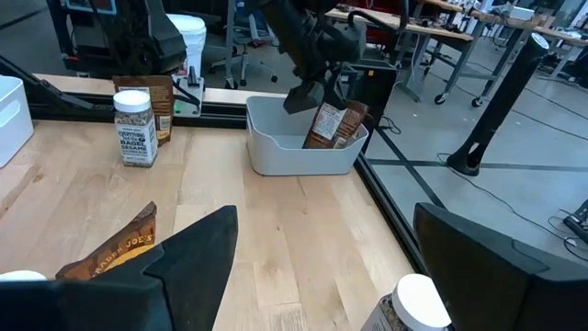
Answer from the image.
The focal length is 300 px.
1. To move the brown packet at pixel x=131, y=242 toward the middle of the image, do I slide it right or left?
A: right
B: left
A
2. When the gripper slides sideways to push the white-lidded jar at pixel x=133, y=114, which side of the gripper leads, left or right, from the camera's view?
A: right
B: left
B
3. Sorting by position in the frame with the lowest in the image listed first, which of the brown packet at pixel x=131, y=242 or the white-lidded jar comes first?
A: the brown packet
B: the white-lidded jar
A
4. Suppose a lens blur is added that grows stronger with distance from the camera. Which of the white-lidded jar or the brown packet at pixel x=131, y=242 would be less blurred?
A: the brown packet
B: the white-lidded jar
A
